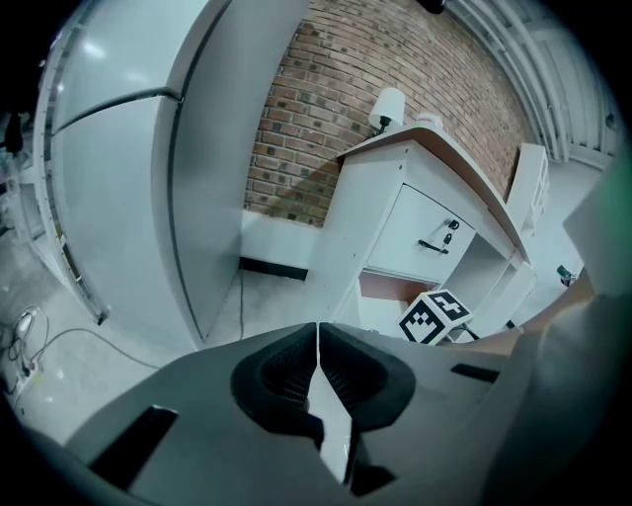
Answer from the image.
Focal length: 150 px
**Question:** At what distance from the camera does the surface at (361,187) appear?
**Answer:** 0.403 m, roughly.

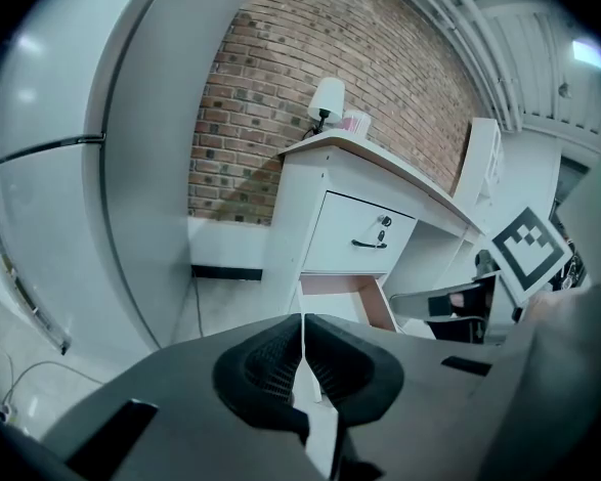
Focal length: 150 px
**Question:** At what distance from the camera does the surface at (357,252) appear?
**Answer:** 0.387 m, roughly.

